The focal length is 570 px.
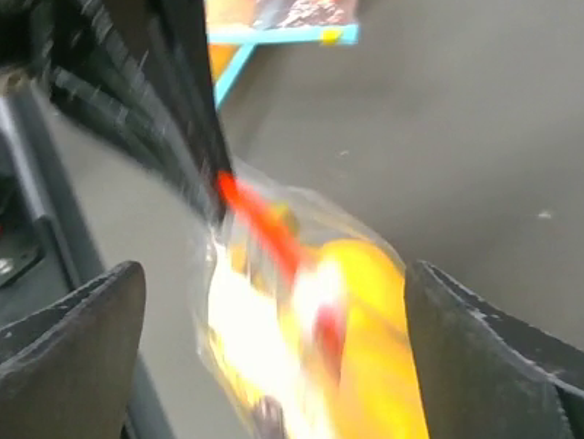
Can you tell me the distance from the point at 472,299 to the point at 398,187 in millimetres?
316

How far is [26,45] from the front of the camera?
0.199 metres

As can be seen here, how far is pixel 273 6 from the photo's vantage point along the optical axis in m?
0.453

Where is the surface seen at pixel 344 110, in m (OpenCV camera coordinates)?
(0.043, -0.091, 0.471)

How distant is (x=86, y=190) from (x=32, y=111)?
0.511 feet

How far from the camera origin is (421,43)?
46.8 centimetres

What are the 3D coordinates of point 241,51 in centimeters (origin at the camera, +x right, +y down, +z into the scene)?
(-4.5, -14.7, 49.3)

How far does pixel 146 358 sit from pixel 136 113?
0.299m

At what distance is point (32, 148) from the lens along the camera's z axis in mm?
609

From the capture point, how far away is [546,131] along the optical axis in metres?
0.399

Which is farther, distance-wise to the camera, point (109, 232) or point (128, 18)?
point (109, 232)

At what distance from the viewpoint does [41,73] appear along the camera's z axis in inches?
7.90

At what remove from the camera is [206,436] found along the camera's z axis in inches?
16.08

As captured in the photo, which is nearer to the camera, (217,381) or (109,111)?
(109,111)

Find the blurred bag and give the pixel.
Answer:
(334, 352)

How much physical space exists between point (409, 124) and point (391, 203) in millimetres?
67

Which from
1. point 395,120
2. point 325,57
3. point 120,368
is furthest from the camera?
point 325,57

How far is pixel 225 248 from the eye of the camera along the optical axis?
213mm
